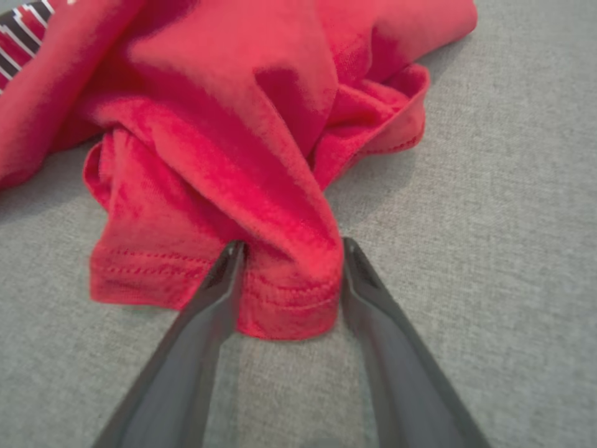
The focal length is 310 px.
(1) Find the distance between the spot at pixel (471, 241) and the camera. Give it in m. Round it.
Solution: 0.10 m
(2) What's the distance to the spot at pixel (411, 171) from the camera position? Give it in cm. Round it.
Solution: 12 cm
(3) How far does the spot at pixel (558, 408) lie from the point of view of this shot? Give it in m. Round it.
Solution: 0.08 m
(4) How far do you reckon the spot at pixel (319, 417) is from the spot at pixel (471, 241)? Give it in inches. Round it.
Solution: 3 in
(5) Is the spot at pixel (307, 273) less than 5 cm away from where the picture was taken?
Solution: no
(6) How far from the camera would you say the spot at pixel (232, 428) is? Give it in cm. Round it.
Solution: 8 cm
